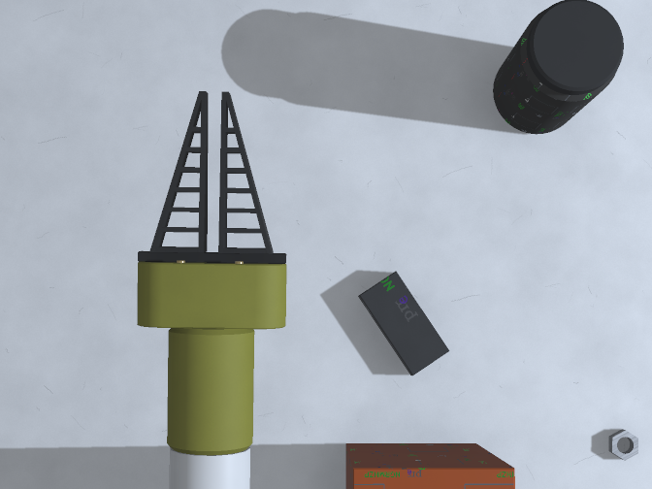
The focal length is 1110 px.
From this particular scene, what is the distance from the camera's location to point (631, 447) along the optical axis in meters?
0.814

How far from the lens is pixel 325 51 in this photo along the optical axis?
84.3cm

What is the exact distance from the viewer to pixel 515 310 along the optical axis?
0.827 m

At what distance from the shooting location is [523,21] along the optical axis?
2.778 feet

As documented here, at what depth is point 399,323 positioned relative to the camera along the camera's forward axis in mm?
805

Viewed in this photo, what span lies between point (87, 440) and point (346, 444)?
0.191 m

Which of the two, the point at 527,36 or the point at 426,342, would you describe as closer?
the point at 527,36

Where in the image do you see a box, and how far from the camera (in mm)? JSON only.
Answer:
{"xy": [404, 323], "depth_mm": 805}

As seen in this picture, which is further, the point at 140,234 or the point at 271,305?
the point at 140,234

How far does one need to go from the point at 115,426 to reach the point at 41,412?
0.184 feet

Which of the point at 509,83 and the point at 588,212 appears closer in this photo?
the point at 509,83

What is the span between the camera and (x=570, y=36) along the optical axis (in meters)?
0.703

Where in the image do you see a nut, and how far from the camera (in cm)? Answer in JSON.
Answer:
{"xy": [632, 448], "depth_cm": 81.1}

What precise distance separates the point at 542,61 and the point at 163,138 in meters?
0.296

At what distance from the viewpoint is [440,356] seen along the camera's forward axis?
0.803 metres

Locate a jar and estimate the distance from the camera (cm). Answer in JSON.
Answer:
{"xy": [558, 66], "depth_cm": 70.1}

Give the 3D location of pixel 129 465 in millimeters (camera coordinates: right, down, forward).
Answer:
(-145, 162, 815)

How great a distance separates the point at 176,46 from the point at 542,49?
0.952 ft

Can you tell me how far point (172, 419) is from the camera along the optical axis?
0.647 m

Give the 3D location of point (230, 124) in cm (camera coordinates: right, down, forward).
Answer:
(-7.2, -9.1, 83.8)
